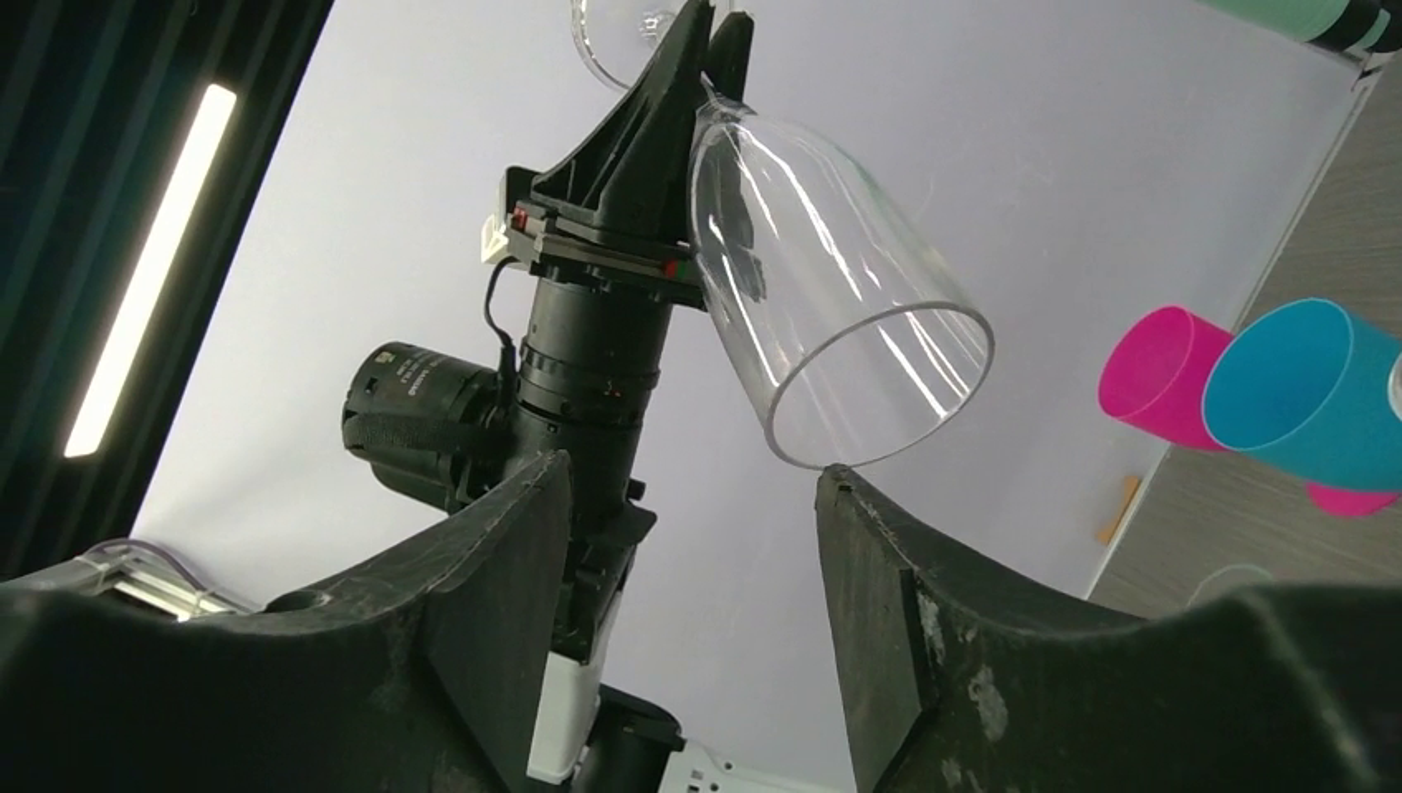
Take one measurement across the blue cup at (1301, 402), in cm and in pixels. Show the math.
True size ≈ 9.1 cm
Edges: (1301, 301), (1301, 476)
Size in the image = 476 - 301 = 175 px
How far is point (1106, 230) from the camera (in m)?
0.726
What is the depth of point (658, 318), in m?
0.287
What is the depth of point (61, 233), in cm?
196.9
